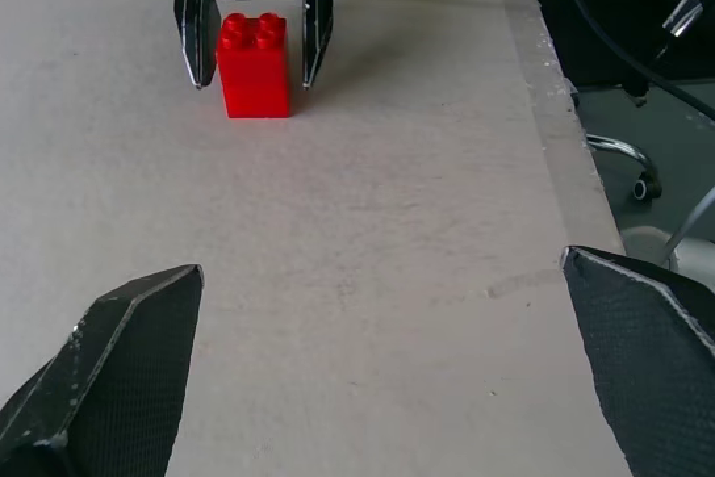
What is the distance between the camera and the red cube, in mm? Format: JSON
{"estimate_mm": 240}
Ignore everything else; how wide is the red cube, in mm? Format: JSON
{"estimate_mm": 33}
